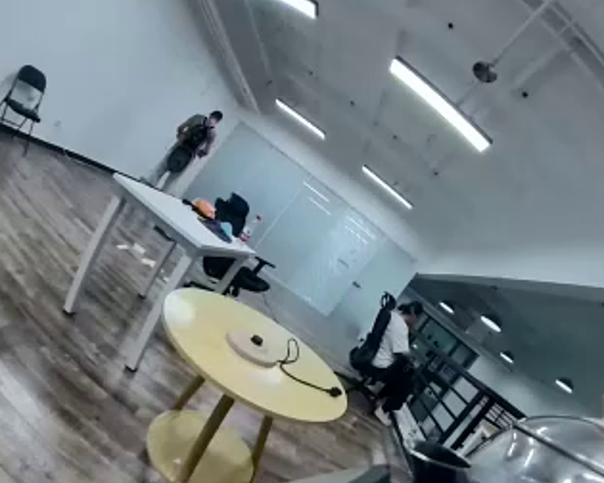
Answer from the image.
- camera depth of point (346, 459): 1.62 m
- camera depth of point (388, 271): 6.24 m
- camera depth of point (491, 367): 4.76 m
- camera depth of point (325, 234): 6.47 m
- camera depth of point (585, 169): 2.18 m
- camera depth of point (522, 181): 3.29 m
